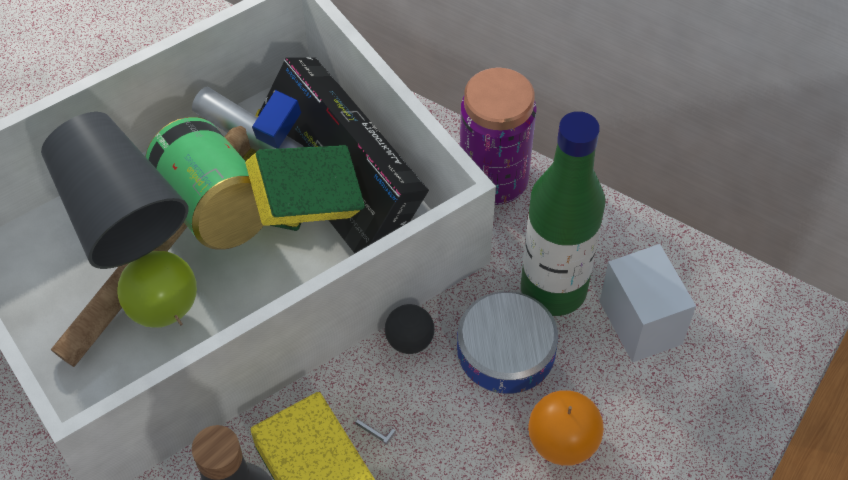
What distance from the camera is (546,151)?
1.721 m

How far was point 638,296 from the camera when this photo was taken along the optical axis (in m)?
1.054

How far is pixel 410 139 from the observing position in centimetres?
113.4

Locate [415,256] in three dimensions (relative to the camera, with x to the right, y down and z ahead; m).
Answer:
(-0.007, 0.014, 1.055)

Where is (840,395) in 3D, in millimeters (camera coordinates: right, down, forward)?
(651, 243, 1990)

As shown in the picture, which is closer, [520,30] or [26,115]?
[26,115]

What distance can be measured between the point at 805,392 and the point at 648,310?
0.524ft

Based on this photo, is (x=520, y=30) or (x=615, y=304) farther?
(x=520, y=30)

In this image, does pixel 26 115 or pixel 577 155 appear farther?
pixel 26 115

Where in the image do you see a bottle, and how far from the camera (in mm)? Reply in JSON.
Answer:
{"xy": [565, 220], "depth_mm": 1000}

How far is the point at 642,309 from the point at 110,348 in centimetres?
45.6

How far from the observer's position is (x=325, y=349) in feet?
3.542

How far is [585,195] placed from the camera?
988mm

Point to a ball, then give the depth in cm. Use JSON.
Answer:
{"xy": [409, 329], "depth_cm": 106.9}

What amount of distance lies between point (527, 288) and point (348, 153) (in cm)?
19.5

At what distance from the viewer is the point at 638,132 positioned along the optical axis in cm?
158.3

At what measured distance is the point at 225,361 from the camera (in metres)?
0.992

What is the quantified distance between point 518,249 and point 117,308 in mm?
359

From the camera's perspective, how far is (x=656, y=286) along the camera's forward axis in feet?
3.476
